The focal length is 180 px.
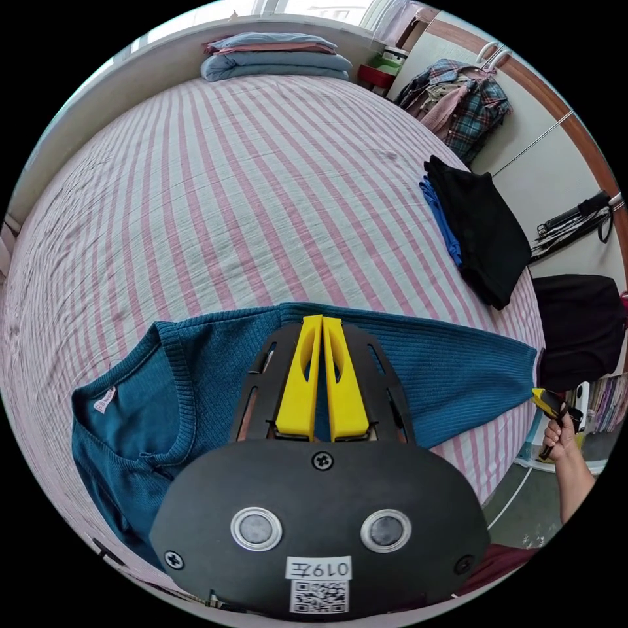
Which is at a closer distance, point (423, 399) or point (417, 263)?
point (423, 399)

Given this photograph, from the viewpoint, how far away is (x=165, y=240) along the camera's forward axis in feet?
0.606

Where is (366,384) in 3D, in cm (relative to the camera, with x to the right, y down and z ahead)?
(2.2, 2.9, 7.8)

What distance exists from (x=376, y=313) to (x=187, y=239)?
260 millimetres

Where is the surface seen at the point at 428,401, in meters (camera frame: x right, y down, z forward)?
(0.152, 0.113, 0.211)

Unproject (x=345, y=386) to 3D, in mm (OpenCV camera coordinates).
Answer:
(12, 30, 77)

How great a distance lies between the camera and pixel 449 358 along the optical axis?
0.227 meters

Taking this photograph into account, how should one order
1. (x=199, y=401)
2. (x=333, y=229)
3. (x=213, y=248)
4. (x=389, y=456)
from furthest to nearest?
(x=333, y=229) > (x=213, y=248) > (x=199, y=401) > (x=389, y=456)

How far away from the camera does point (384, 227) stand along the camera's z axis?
255mm

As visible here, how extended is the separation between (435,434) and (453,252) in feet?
1.000

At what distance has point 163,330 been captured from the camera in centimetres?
15.3

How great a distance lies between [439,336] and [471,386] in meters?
0.124

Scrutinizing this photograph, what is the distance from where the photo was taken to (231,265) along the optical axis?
203mm

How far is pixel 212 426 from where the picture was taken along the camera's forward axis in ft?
0.555

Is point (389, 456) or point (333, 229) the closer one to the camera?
point (389, 456)

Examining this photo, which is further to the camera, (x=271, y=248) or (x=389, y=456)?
(x=271, y=248)

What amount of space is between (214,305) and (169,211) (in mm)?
171

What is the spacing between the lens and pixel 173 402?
0.527ft

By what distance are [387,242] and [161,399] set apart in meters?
0.368

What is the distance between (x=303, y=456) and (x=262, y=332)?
15.1 centimetres

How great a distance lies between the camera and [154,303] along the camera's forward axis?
17.4 cm

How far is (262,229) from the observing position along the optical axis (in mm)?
217

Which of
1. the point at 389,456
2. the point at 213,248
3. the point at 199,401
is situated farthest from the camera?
the point at 213,248
